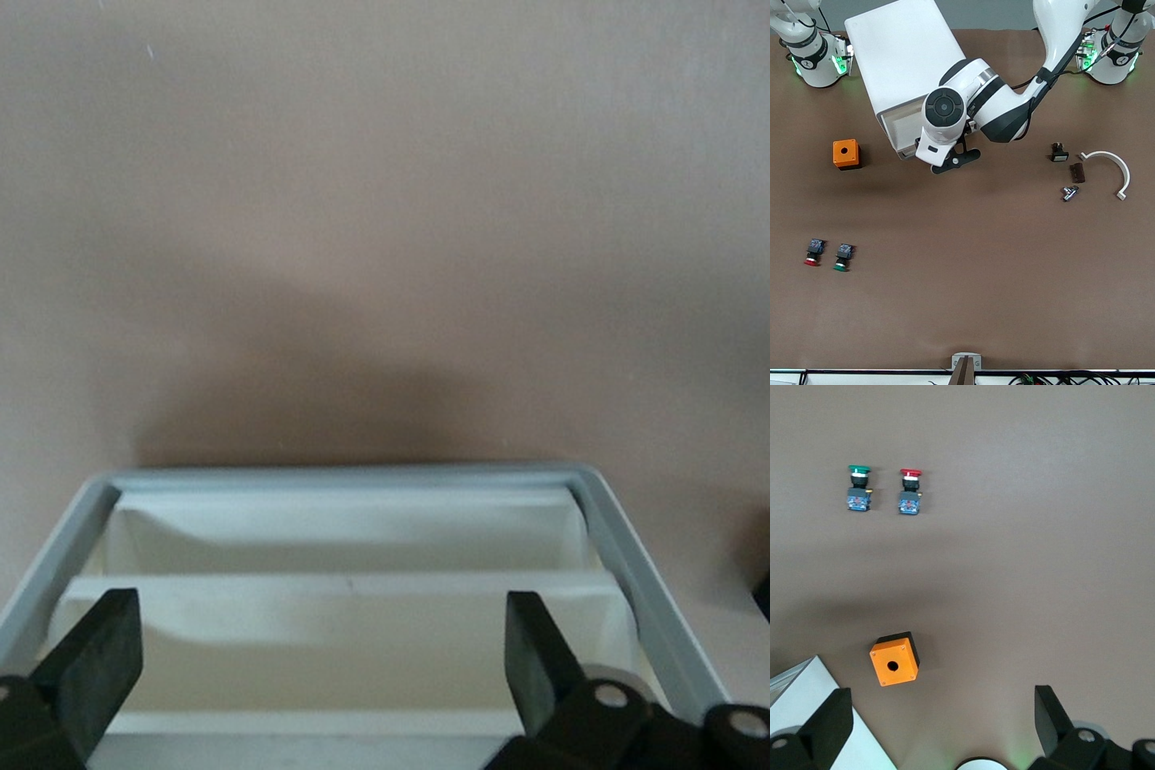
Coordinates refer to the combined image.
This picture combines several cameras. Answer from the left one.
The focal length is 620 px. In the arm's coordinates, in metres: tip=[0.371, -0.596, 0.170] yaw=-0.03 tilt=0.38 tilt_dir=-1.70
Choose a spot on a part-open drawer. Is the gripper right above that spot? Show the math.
Part-open drawer: at (341, 477)
Where the gripper would land: (355, 355)
Offset right in the picture ≈ -0.009 m
Offset up in the picture ≈ -0.068 m
Picture right, in the arm's axes = (cos(yaw), sin(yaw)) = (cos(-0.03), sin(-0.03)) = (1.000, -0.030)
Picture up, in the arm's axes = (-sin(yaw), cos(yaw)) = (0.030, 1.000)
Move = offset right · picture right + offset up · picture up = -0.009 · (1.000, -0.030) + (-0.068) · (0.030, 1.000) = (-0.011, -0.068) m
New position = tip + move = (0.371, -0.596) + (-0.011, -0.068) = (0.360, -0.664) m
Length of the move = √((-0.011)² + (-0.068)²) = 0.069 m
Lined up (within 0.02 m)? 0.069 ≥ 0.02, so no
